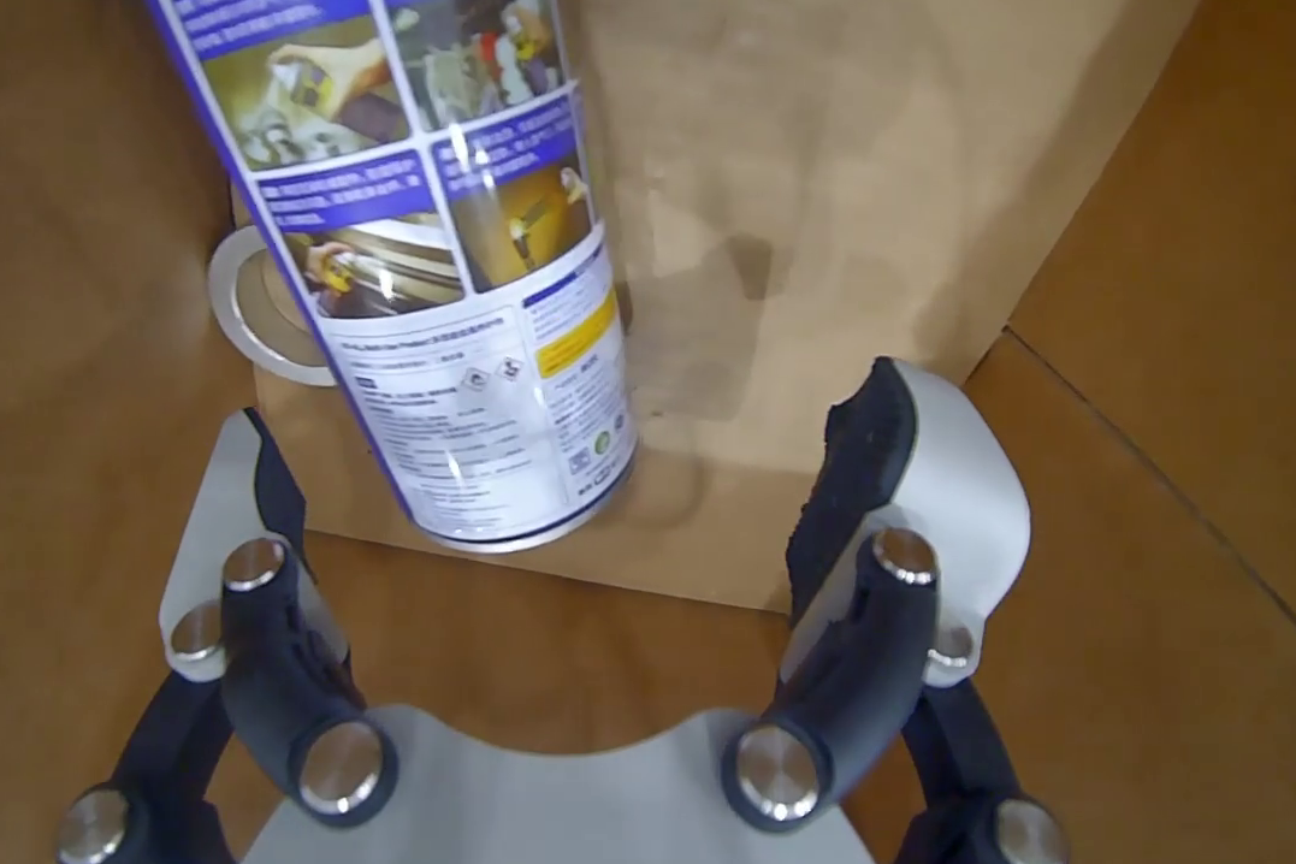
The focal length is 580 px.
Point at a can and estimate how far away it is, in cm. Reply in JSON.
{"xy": [412, 158], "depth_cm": 8.2}
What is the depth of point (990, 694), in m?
0.140
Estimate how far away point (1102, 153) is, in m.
0.131
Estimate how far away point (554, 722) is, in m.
0.194
